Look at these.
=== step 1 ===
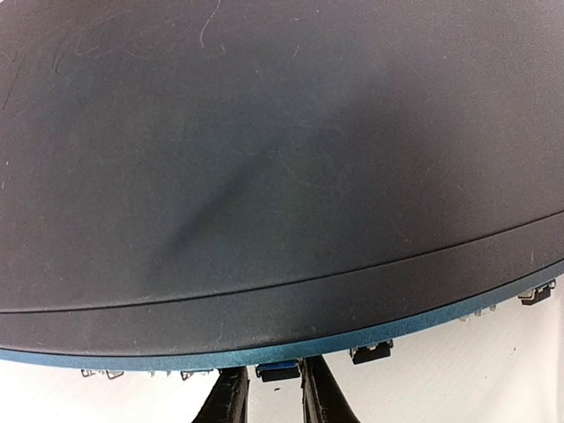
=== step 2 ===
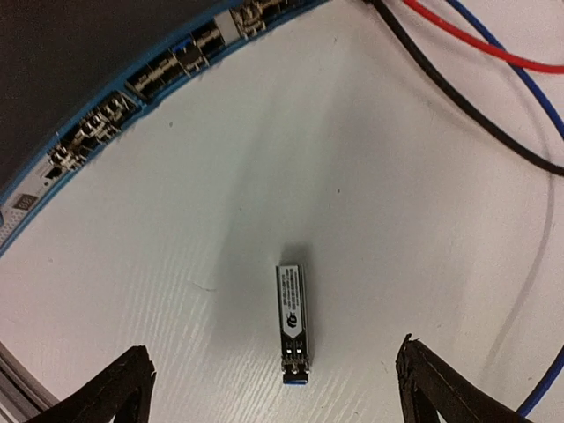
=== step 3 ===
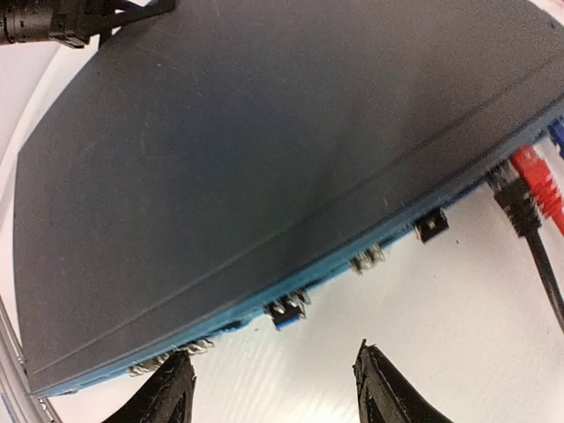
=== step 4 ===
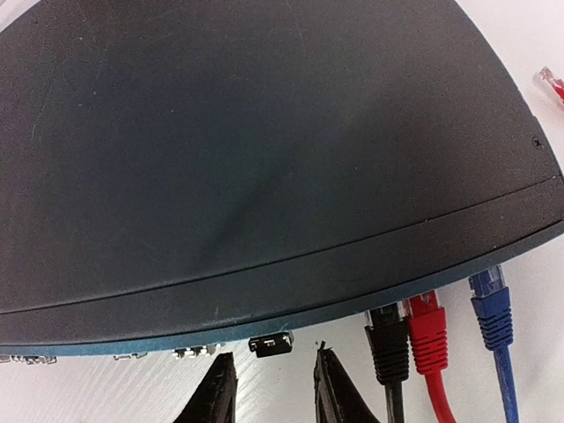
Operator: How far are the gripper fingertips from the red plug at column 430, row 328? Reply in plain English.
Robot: That's about 0.054 metres.
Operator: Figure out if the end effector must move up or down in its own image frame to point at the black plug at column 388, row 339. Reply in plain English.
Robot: Looks like up.
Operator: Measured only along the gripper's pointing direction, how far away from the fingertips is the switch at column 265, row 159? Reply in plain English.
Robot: Approx. 0.033 metres.
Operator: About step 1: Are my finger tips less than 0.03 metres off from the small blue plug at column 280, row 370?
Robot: yes
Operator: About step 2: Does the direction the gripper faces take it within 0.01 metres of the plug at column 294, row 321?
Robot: no
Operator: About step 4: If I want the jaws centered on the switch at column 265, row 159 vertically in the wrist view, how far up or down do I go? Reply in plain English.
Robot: About 0.061 metres up.
